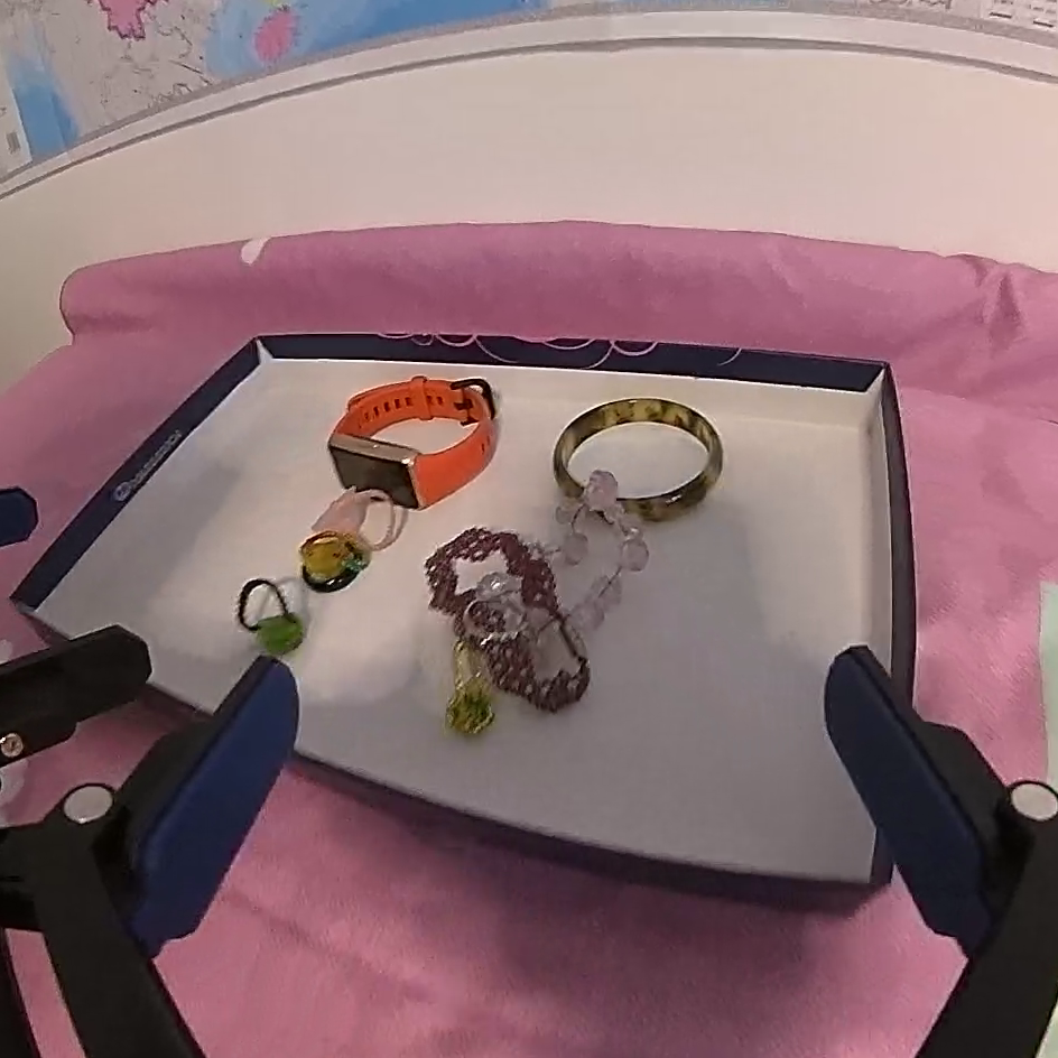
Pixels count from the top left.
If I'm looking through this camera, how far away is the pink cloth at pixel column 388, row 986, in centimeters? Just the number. 12.9
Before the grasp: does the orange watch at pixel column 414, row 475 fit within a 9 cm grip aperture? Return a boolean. True
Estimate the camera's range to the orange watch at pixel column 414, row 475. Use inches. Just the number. 9.5
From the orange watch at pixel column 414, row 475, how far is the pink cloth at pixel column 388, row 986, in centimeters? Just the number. 16.8
